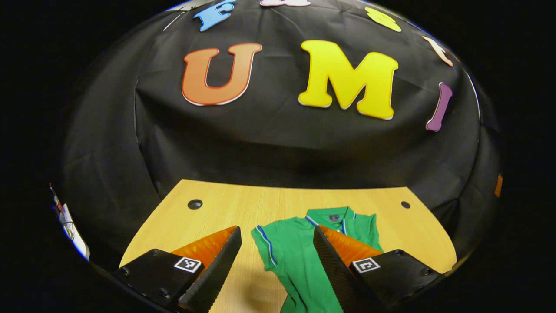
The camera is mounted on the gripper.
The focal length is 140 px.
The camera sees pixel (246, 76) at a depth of 32.4 cm.
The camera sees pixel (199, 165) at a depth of 47.5 cm.
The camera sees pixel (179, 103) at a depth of 34.7 cm.
